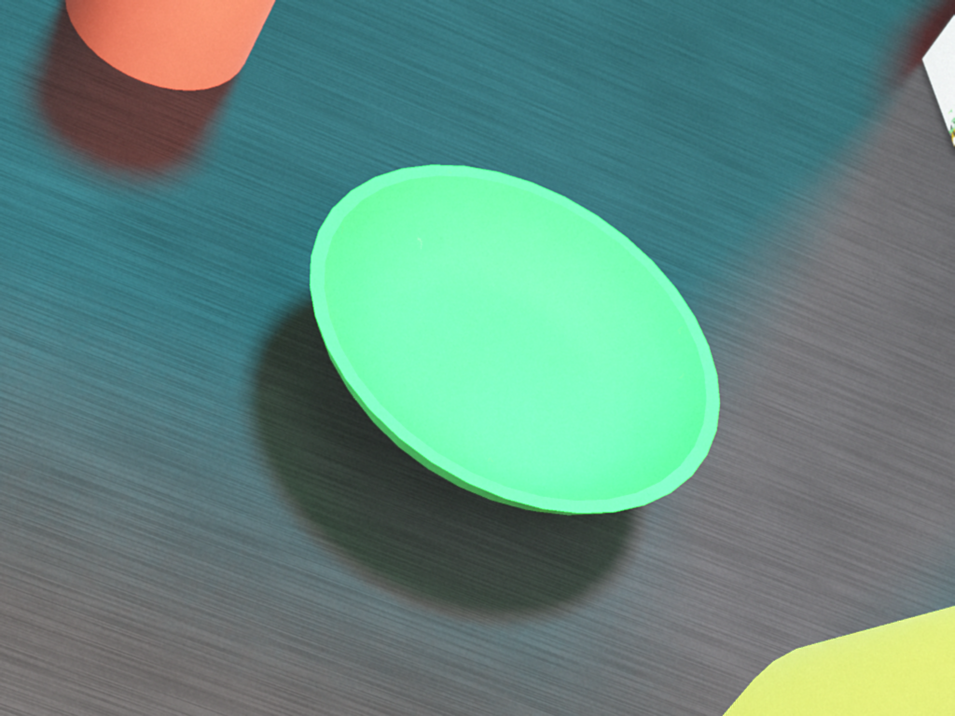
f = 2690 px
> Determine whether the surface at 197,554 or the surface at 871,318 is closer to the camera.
the surface at 197,554
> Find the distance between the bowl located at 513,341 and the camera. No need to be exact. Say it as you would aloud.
five hundred seventy-nine millimetres
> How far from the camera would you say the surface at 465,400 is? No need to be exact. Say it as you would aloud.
five hundred sixty-two millimetres
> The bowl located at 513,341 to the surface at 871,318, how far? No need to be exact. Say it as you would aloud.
one hundred seven millimetres
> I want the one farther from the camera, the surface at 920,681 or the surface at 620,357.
the surface at 620,357
